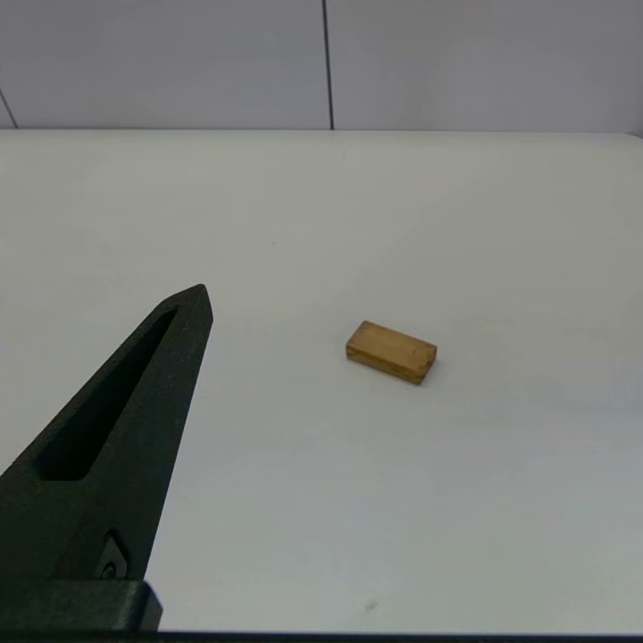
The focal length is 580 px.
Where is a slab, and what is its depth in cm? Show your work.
Location: (391, 352)
Opposite edges: (351, 336), (431, 367)
Span in pixels = √((431 − 351)² + (367 − 336)²) = 86 px
Physical span ≈ 6.7 cm
Depth = focal length × physical span ÷ span in pixels = 580 × 6.7 ÷ 86 = 45.2 cm
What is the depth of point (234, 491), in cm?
36.4
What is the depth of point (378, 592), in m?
0.316
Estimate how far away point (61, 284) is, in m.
0.525
